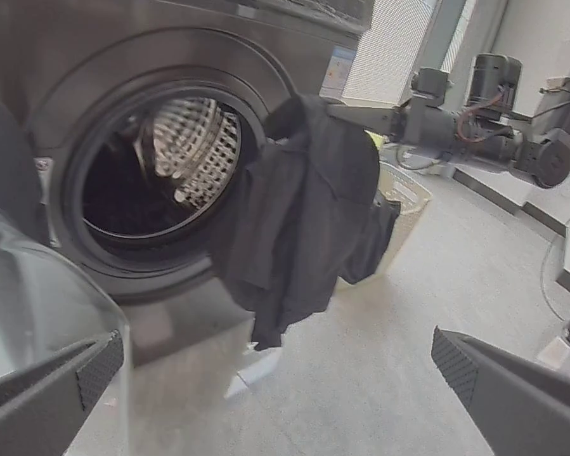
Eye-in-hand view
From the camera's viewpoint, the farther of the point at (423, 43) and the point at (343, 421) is the point at (423, 43).
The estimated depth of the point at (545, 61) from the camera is 163.3 cm.
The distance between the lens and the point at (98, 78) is 28.6 cm.
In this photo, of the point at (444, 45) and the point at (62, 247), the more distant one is the point at (444, 45).
